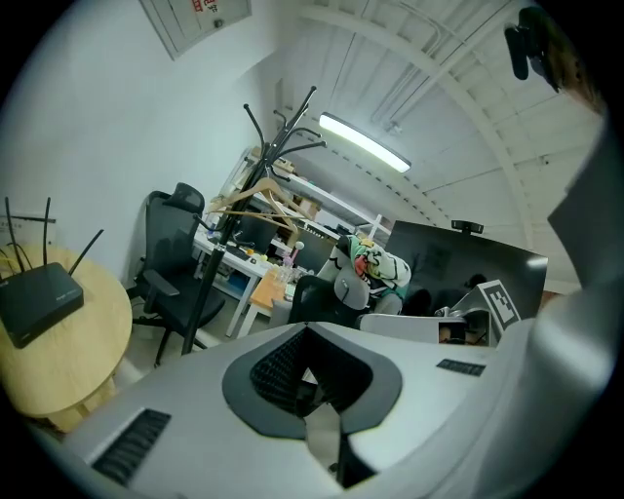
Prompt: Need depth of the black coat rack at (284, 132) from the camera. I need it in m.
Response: 0.54 m.

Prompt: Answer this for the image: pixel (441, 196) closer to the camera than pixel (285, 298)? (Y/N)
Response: N.

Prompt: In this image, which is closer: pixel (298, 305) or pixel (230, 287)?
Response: Pixel (298, 305).

